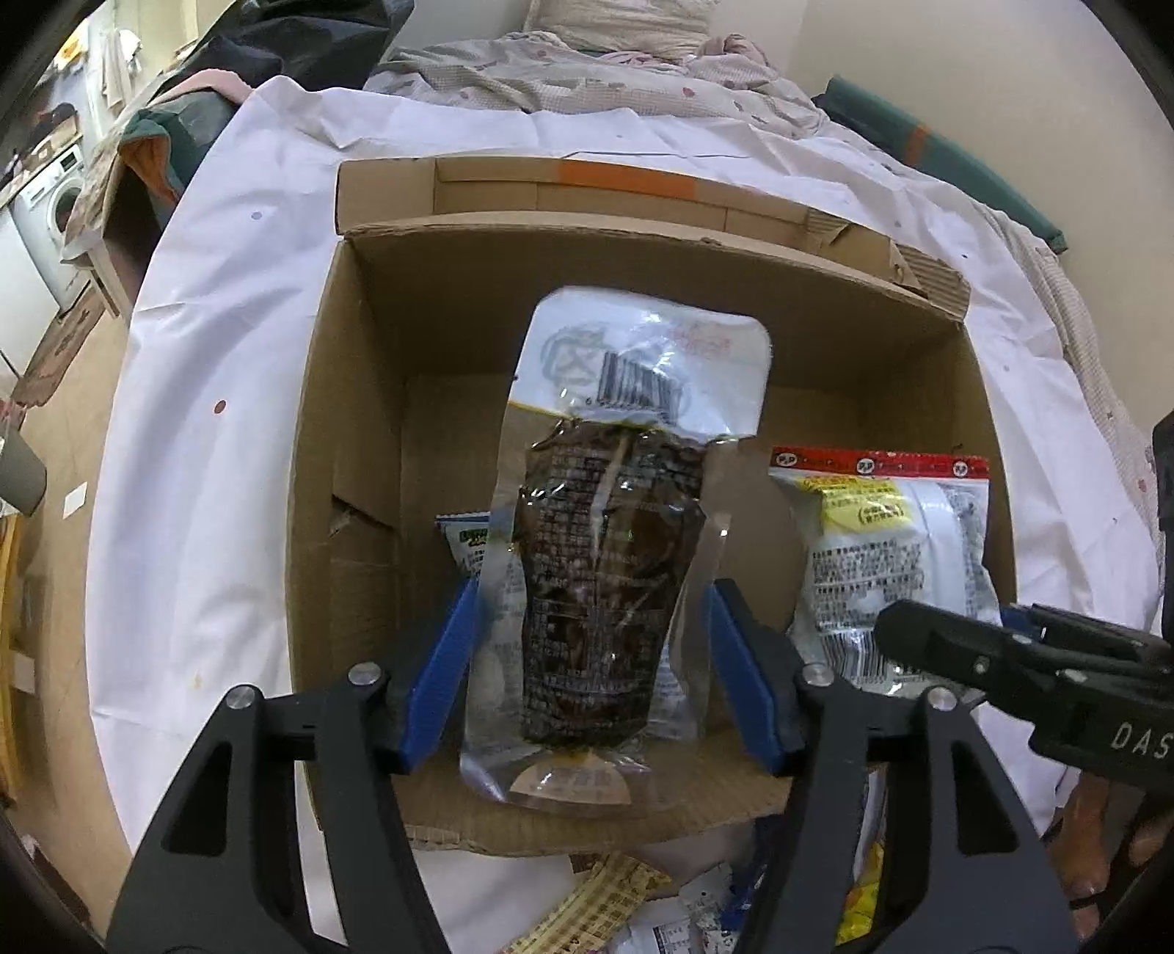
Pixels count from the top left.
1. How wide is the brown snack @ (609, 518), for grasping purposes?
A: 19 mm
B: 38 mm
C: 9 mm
B: 38 mm
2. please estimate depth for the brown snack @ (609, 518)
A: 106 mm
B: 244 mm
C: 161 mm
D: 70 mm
A: 106 mm
